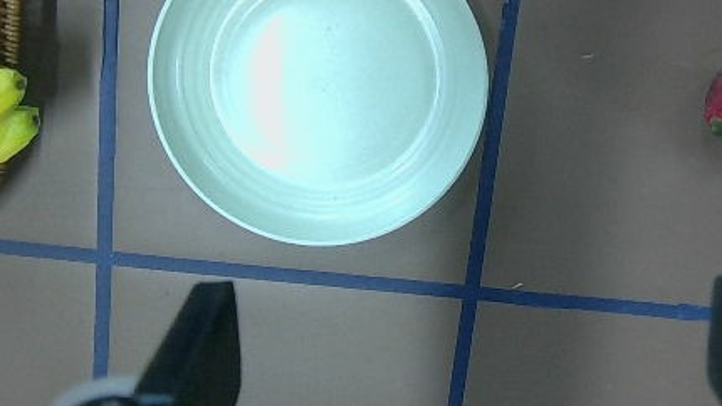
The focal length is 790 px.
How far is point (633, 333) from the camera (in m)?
0.521
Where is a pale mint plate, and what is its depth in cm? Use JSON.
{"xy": [319, 72], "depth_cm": 47.1}
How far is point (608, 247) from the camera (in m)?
0.507
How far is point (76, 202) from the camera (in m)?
0.494
